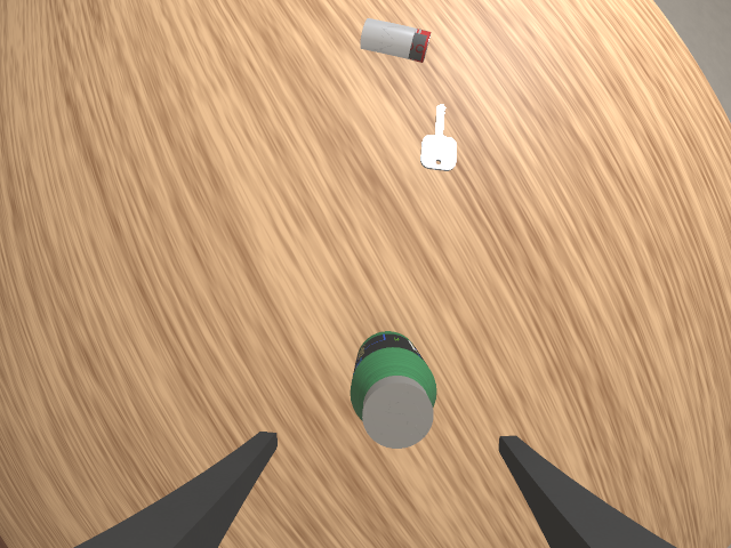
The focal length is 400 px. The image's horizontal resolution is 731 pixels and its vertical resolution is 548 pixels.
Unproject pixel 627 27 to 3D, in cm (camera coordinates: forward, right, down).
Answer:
(27.9, 25.6, -24.4)

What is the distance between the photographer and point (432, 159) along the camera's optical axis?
0.276 meters

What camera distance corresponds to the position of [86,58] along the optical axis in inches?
11.34

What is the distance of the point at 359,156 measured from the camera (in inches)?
11.04

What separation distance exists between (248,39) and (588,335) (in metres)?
0.367

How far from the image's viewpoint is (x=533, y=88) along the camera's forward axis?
0.279 m

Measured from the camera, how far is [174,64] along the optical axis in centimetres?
28.5

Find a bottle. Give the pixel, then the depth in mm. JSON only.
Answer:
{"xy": [394, 394], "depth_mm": 159}

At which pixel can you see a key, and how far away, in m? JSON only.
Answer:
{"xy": [439, 146], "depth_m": 0.276}

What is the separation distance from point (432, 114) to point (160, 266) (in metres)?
0.238

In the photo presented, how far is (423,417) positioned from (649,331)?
0.243m

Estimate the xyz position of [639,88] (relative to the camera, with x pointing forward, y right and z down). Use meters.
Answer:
(0.277, 0.250, -0.172)

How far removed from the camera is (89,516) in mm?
279

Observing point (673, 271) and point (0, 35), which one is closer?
point (673, 271)

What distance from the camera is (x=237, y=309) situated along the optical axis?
0.280m

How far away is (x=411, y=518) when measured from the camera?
0.274 metres

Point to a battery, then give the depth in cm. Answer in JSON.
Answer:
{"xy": [394, 40], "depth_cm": 25.8}

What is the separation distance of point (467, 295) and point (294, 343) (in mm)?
128
